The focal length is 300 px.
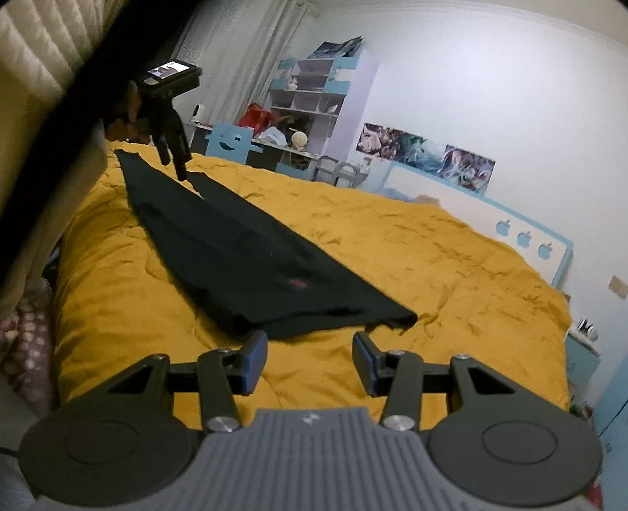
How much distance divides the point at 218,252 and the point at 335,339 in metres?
0.18

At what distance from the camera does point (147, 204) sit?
16.00 inches

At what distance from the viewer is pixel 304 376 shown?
215mm

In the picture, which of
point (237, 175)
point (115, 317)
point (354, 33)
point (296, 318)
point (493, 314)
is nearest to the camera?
point (115, 317)

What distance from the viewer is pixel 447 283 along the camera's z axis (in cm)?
75.8

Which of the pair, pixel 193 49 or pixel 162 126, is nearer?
pixel 162 126

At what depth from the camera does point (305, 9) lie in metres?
2.61

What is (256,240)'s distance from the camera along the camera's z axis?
0.46 m

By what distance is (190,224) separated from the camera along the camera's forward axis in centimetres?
42.6

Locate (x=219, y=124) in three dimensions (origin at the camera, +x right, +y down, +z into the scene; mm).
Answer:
(-746, -1043, 2150)

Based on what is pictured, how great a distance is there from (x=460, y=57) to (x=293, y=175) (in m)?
1.77

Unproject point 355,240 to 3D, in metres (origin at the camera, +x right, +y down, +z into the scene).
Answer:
(0.127, -0.048, 0.918)

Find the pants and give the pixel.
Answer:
[244,253]

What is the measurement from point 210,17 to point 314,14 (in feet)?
4.38

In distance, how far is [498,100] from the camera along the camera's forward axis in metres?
1.69

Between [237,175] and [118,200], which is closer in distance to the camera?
[118,200]

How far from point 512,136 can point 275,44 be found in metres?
2.52

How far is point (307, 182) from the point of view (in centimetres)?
147.8
